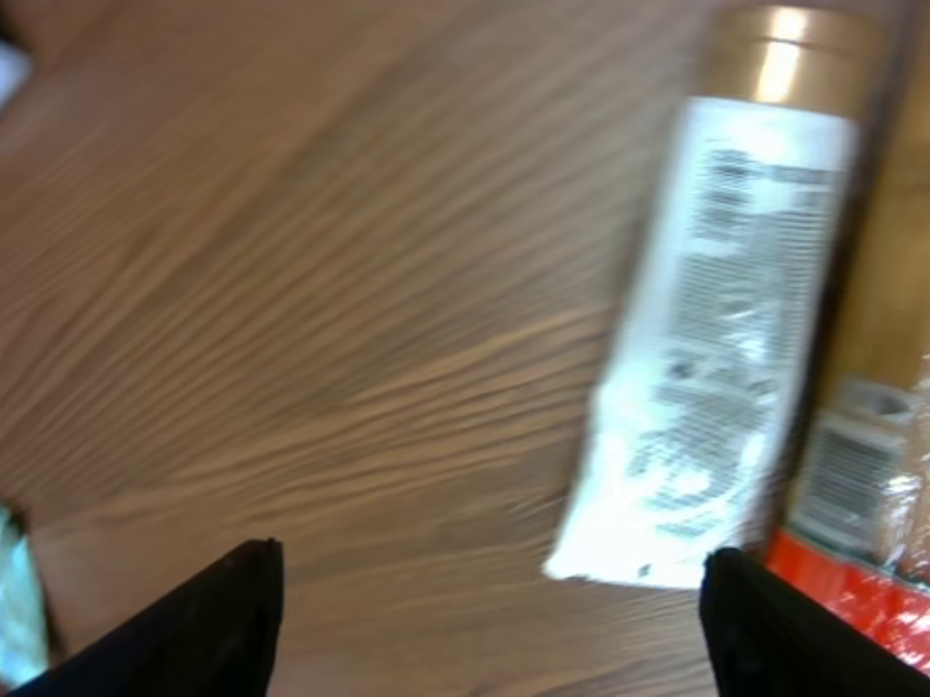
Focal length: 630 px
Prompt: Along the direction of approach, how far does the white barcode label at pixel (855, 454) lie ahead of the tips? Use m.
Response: 0.098 metres

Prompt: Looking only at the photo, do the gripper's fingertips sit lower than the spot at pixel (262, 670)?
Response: no

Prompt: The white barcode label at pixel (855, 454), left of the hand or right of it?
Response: right

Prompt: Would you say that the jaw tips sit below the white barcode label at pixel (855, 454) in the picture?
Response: yes

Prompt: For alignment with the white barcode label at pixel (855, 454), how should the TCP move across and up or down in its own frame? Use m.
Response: 0.116 metres to the right, 0.045 metres down

